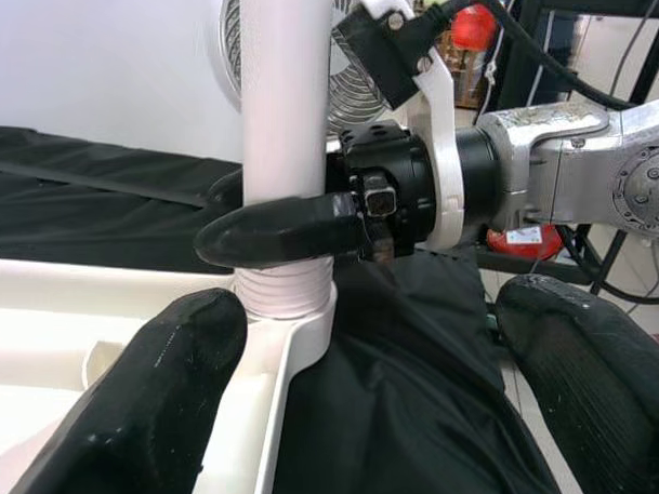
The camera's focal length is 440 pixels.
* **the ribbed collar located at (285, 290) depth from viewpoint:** 22.4 cm.
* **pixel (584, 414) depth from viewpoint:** 7.0 cm.
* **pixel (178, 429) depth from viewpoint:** 6.8 cm.
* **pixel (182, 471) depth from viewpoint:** 6.9 cm.
